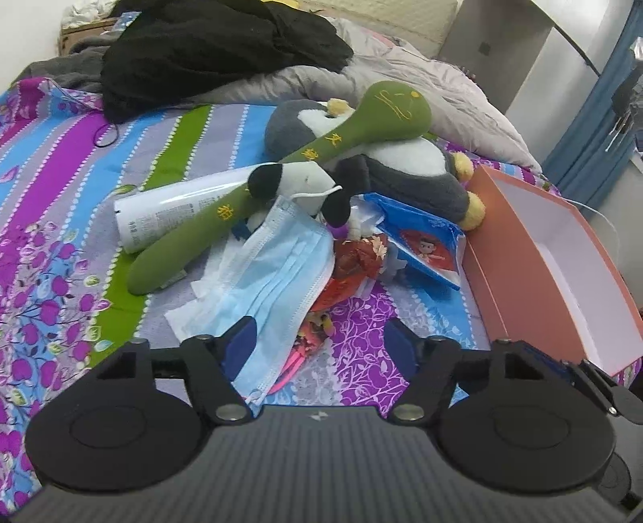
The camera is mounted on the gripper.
Seen from the camera, which is farther off, the long green plush club at (x=226, y=212) or the fuzzy grey-and-white penguin plush at (x=402, y=160)?
Answer: fuzzy grey-and-white penguin plush
what is distance of the surface at (x=196, y=329) to the camera
Use cm. No need to be exact. Leave out the unit.
Answer: 24
Guess how far the surface at (x=127, y=328) is from the lens. Use cm. No need to be exact. Leave out the unit.
Answer: 22
